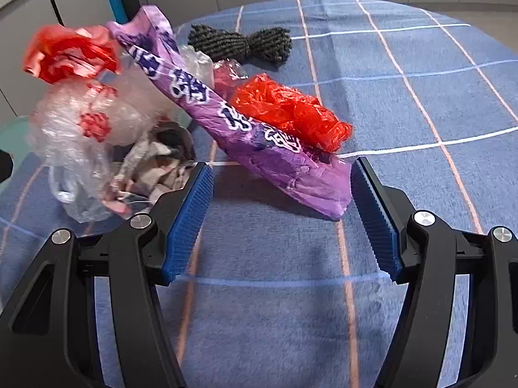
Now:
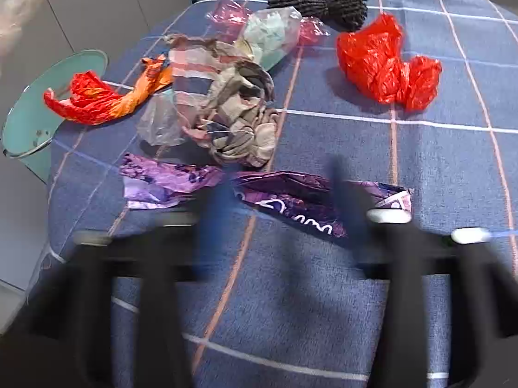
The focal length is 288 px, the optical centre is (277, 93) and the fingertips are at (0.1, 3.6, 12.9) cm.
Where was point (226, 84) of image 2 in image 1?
[141, 159]
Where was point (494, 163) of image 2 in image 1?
[451, 178]
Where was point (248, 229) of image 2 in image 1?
[187, 297]
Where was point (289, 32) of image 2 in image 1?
[204, 80]
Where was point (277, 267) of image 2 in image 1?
[225, 332]
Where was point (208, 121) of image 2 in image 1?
[126, 193]
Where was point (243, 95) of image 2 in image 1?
[160, 161]
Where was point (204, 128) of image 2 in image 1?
[124, 201]
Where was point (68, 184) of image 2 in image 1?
[11, 259]
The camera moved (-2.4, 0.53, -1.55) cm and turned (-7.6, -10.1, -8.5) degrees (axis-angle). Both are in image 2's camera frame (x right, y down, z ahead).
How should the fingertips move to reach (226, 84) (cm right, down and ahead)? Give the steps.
Match in image 1: (141, 159)
Lens distortion: too large to triangulate
Depth by eye ≈ 19.8 cm
Right of the camera = (x − centre x) × depth / focal length = (226 − 277) × 19.8 / 288 = -3.5 cm
Down from the camera = (y − centre y) × depth / focal length = (84 − 93) × 19.8 / 288 = -0.6 cm
From the fingertips = (right, down, depth) − fingertips = (-3.5, -0.6, 19.8) − (0.1, 3.6, 12.9) = (-3.6, -4.2, 6.9) cm
Between the fingers? no
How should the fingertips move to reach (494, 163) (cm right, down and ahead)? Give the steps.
Match in image 1: (451, 178)
Lens distortion: too large to triangulate
Depth by eye ≈ 16.7 cm
Right of the camera ≈ 16.4 cm
Down from the camera ≈ 5.3 cm
From the fingertips = (right, down, depth) − fingertips = (16.4, 5.3, 16.7) − (0.1, 3.6, 12.9) = (16.3, 1.7, 3.8) cm
Between the fingers? no
